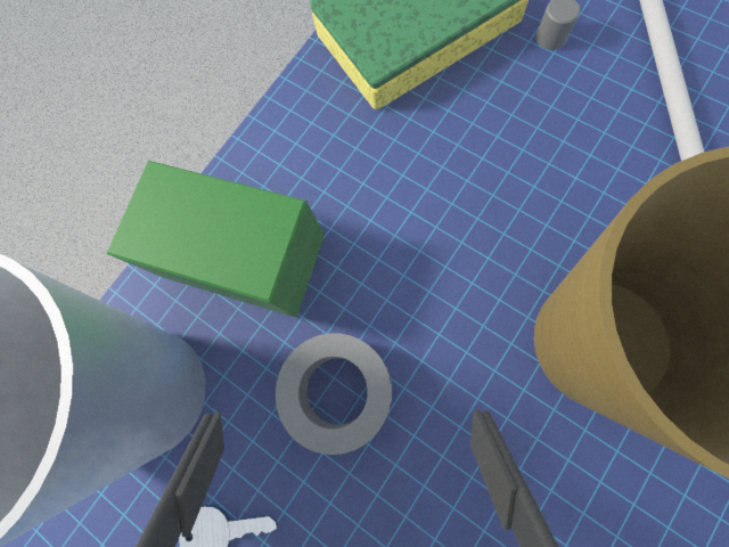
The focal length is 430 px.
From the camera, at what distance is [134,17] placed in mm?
1233

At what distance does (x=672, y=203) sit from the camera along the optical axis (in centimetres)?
13.9

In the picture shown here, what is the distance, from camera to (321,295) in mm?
225

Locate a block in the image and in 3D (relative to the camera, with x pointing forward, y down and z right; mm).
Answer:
[220,237], at (186, -16, -63)

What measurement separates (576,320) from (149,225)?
176mm

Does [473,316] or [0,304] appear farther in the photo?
[473,316]

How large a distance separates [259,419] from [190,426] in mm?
33

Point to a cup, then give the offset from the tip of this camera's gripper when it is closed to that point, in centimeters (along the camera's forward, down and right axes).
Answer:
[653, 315], offset (7.9, -2.6, 14.3)

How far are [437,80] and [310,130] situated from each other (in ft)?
0.264

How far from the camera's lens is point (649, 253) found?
0.176 meters

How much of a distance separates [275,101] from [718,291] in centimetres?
24.0

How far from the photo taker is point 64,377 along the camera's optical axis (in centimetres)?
11.4

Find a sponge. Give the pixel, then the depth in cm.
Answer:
(407, 38), 22.9 cm

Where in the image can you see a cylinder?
(557, 23)

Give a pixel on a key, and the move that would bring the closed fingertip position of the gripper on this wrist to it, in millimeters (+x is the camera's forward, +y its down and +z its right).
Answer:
(223,528), offset (73, 73, -61)

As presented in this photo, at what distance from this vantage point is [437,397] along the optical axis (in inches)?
8.19

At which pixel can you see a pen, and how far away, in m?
(672,79), 0.227 m

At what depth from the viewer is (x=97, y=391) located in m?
0.124

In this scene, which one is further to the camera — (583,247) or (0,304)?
(583,247)

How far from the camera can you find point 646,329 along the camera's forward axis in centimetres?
20.3

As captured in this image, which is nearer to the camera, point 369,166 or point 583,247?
point 583,247

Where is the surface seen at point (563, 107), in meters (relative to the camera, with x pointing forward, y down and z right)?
(0.239, -0.093, 0.111)

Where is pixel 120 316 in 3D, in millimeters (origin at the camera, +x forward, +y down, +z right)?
(161, 16, -92)
